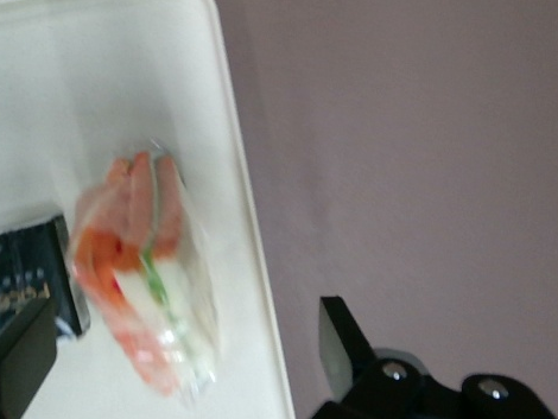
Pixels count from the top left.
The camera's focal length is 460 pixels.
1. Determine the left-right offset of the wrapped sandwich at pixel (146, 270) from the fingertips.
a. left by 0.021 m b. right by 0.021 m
a. left by 0.021 m
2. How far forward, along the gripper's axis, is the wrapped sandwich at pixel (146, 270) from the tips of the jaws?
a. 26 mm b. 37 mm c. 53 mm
b. 37 mm
